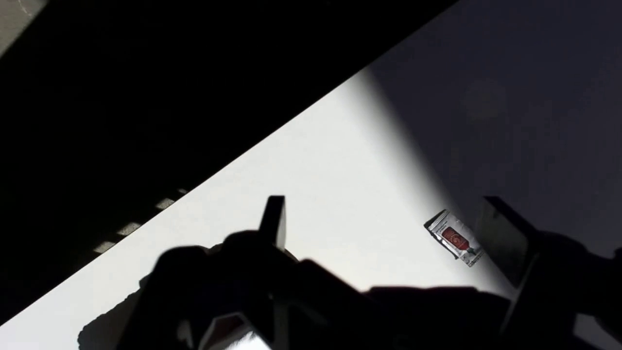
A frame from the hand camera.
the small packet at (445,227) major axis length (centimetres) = 7.9
